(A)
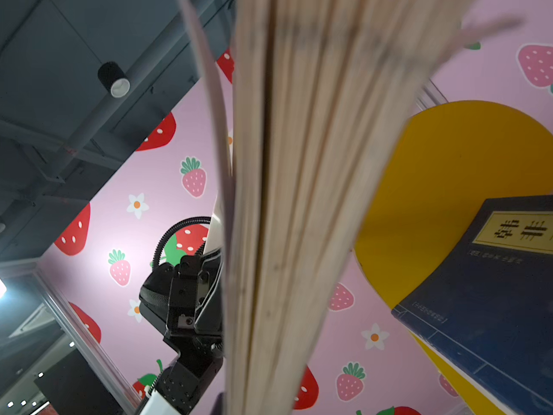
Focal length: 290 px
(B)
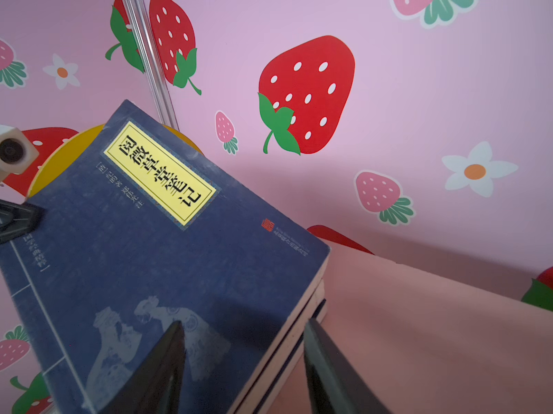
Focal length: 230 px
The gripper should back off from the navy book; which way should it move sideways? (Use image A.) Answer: left
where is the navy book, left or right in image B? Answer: left
